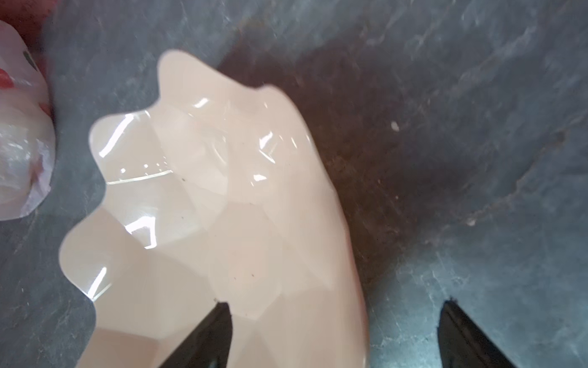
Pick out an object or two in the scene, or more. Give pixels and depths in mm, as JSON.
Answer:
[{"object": "dish", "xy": [212, 193], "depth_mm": 240}]

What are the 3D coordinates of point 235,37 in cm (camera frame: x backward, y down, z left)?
(-24.6, -11.9, 4.9)

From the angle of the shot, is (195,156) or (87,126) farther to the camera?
(87,126)

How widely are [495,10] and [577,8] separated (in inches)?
1.36

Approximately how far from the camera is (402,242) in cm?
16.2

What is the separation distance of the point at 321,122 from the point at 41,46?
566 mm

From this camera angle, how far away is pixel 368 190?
0.174 m

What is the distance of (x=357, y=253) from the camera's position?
179 millimetres

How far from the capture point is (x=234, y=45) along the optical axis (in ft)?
0.809

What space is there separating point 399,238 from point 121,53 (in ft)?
1.224

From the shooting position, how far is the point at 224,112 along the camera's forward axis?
0.624 ft

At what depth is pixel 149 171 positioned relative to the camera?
246mm

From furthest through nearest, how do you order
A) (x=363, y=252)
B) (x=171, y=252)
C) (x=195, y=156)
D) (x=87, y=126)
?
(x=87, y=126) → (x=171, y=252) → (x=195, y=156) → (x=363, y=252)

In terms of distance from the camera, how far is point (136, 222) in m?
0.257

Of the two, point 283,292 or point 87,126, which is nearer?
point 283,292

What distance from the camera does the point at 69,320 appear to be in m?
0.406

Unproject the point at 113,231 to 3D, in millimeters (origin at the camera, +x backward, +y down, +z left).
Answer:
(-256, 34, 143)

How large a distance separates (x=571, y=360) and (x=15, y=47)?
69.0cm
